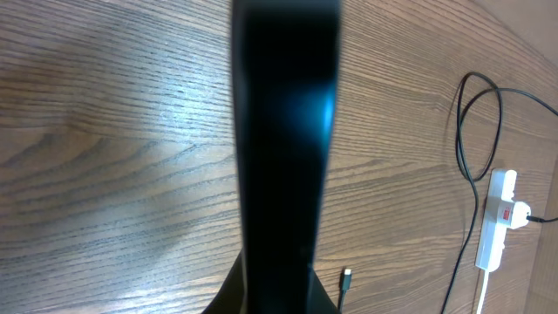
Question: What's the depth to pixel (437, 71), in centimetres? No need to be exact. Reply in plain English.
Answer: Pixel (437, 71) is at a depth of 40 cm.

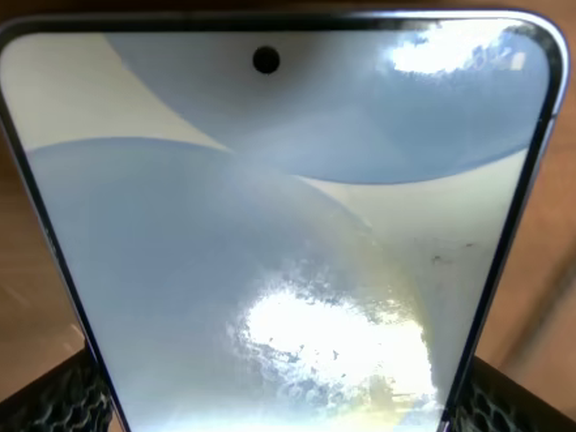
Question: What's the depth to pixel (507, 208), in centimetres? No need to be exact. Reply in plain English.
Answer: Pixel (507, 208) is at a depth of 7 cm.

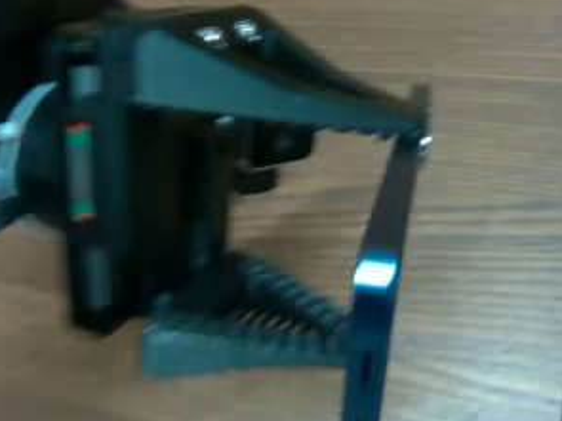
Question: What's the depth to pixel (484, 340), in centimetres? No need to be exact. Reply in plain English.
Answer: Pixel (484, 340) is at a depth of 37 cm.

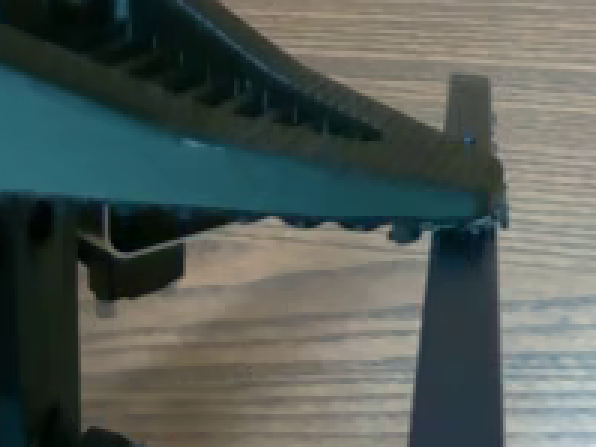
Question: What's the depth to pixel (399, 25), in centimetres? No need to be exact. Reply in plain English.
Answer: Pixel (399, 25) is at a depth of 43 cm.

